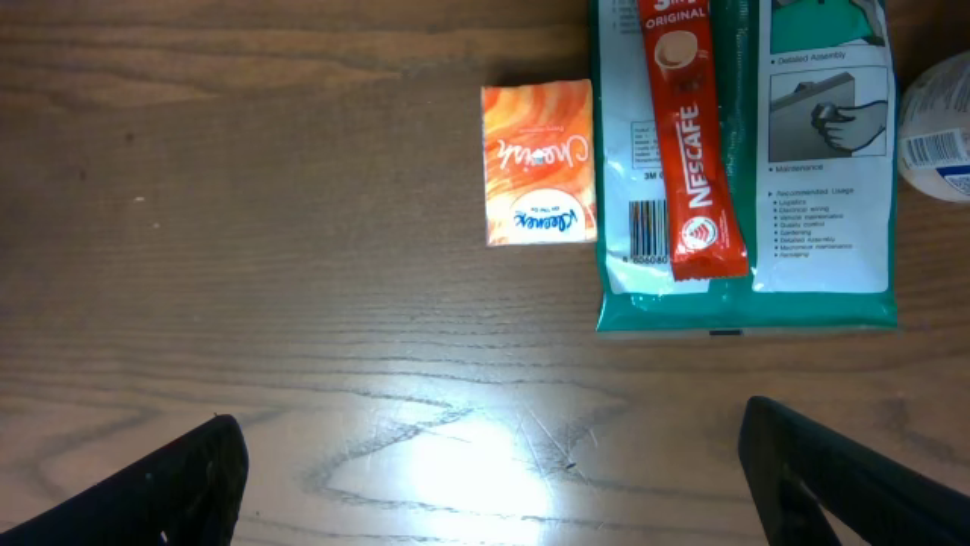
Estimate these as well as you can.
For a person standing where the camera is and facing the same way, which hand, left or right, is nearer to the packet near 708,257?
right

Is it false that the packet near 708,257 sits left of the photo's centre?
yes

